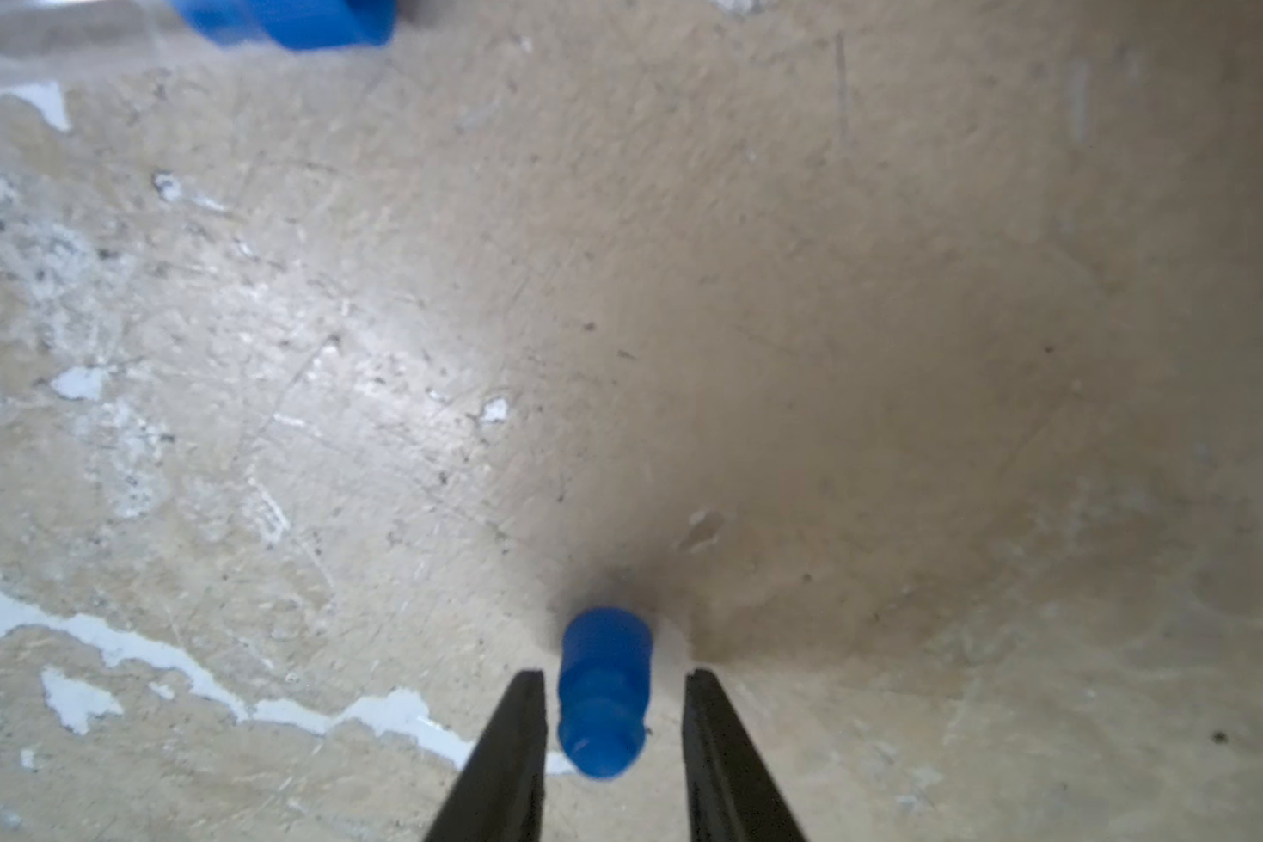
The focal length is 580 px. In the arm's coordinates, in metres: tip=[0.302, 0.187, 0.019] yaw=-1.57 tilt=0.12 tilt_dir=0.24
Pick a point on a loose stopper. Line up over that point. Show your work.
Loose stopper: pixel (603, 694)
Going straight down, the gripper lands at: (613, 707)
Gap right in the image ≈ -0.002 m
Gap up in the image ≈ 0.005 m
Image right, in the arm's axes = (cos(yaw), sin(yaw)) = (cos(-1.57), sin(-1.57)) = (0.001, -1.000)
Image up, in the arm's axes = (-sin(yaw), cos(yaw)) = (1.000, 0.001)
Move = gap right × image right + gap up × image up = -0.002 × (0.001, -1.000) + 0.005 × (1.000, 0.001) = (0.005, 0.002) m
Target = tip + move = (0.302, 0.187) + (0.005, 0.002) = (0.307, 0.189) m
Length of the move = √(0.005² + 0.002²) = 0.005 m
Already lined up (within 0.02 m)? 0.005 < 0.02, so yes
